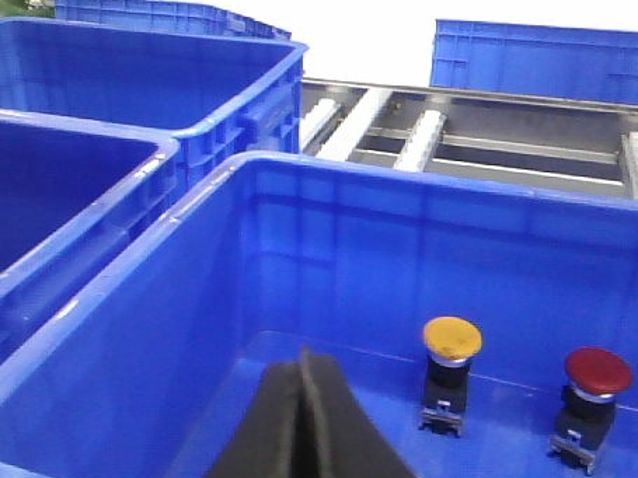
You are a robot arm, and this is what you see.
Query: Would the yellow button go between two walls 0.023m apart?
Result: No.
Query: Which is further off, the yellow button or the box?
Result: That would be the yellow button.
